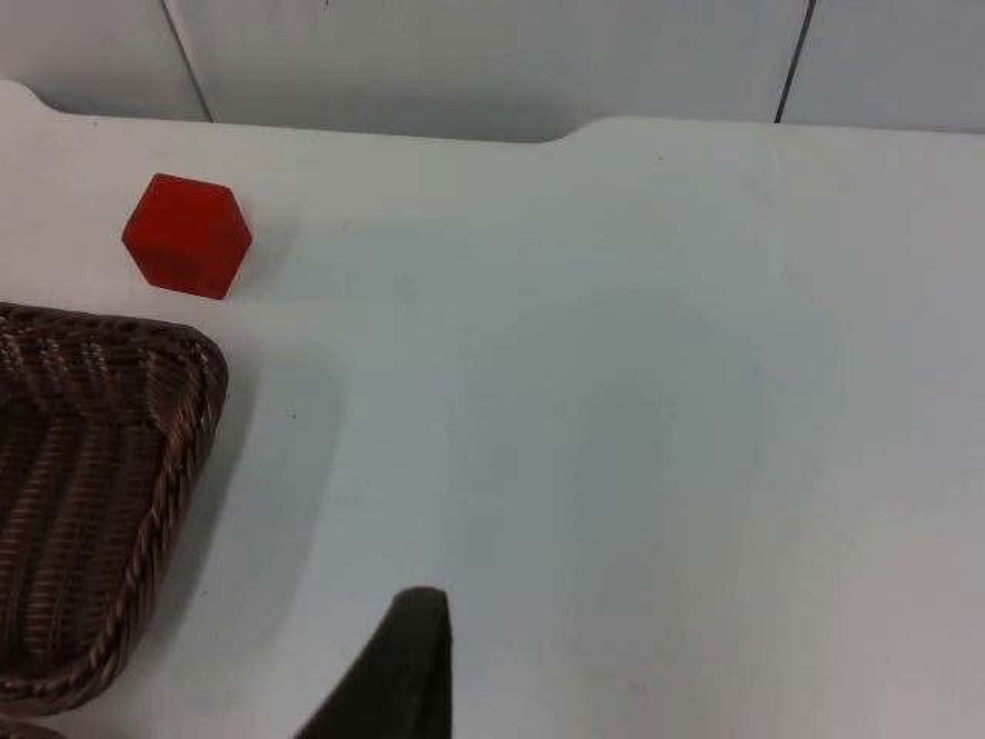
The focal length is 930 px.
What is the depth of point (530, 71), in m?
0.61
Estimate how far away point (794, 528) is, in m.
0.48
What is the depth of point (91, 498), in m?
0.49
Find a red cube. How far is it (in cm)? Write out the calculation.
Location: (186, 234)
Edges: (162, 286), (214, 183)
Span in pixels = √((214 − 162)² + (286 − 183)²) = 115 px
True span ≈ 7.1 cm
Distance = focal length × true span / span in pixels = 930 × 7.1 / 115 = 57.4 cm
